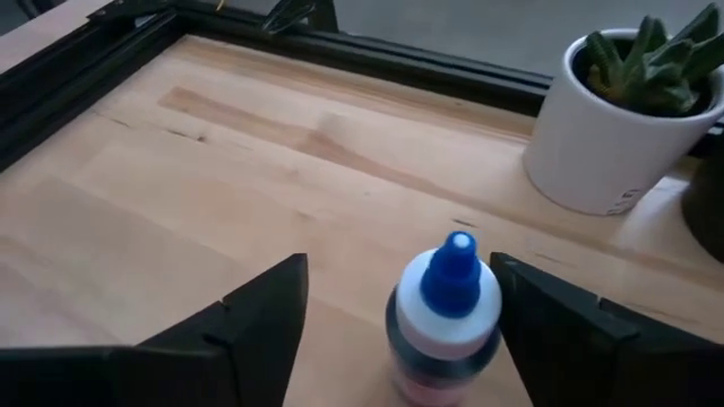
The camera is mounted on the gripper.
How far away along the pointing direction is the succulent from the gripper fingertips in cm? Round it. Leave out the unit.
6

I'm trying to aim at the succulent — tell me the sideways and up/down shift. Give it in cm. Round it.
right: 10 and up: 5

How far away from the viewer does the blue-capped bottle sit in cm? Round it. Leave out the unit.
9

